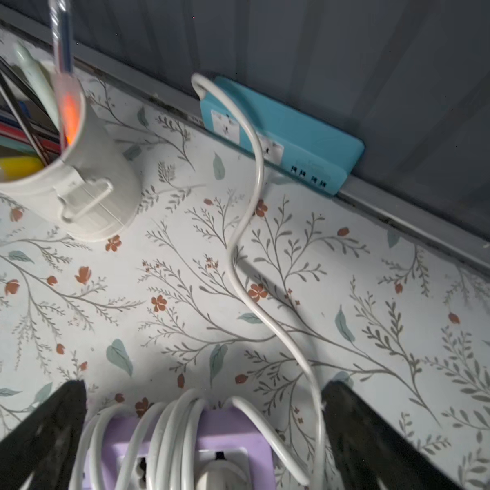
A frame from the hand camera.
A point further along the ray from the purple power strip seen at (226,429) past the pencil cup seen at (81,192) lies on which side of the pencil cup seen at (81,192), left or right?
left
If this image were rotated a full 360 degrees, on which side of the purple power strip seen at (226,429) would the pencil cup seen at (81,192) be, right or left?
left
With y measured downward from the top of the image, whose center has the lower y number, the pencil cup seen at (81,192) or the purple power strip seen at (226,429)?
the pencil cup
Printing this photo line by line beginning at the top, would the pencil cup seen at (81,192) start printing later than the purple power strip seen at (226,429)?
no
